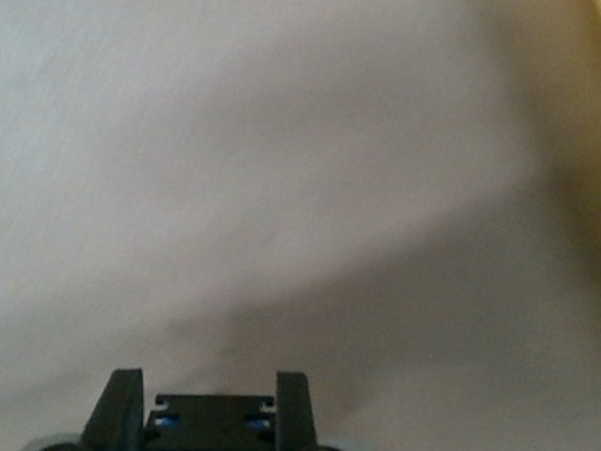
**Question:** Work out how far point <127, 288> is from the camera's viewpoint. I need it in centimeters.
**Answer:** 19.7 centimeters

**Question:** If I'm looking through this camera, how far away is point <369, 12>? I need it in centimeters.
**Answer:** 18.2 centimeters

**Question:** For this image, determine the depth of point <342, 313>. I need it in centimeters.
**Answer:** 20.2 centimeters

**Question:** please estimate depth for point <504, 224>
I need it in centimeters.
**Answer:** 19.7 centimeters

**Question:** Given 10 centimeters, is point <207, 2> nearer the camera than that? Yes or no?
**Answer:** no

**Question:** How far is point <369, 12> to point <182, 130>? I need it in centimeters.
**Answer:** 6.3 centimeters

